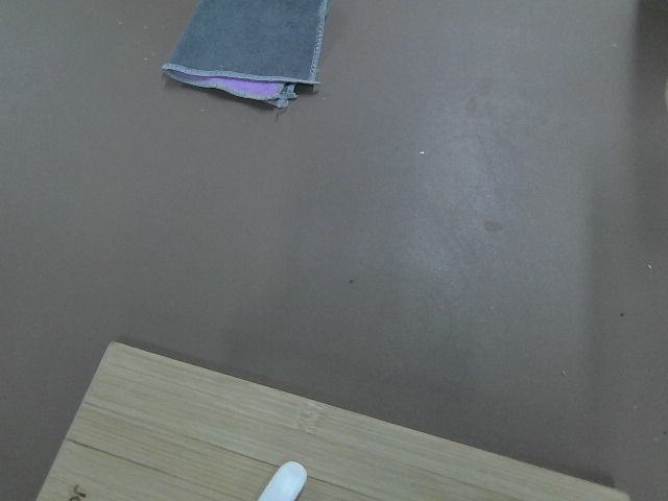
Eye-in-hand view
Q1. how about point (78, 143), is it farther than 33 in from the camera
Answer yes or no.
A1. No.

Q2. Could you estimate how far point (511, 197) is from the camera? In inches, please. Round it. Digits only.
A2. 15

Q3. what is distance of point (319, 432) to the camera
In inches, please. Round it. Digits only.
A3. 12

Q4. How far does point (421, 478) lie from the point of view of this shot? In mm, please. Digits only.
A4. 281

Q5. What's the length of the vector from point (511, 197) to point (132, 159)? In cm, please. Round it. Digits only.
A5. 31

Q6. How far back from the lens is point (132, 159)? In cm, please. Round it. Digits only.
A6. 40

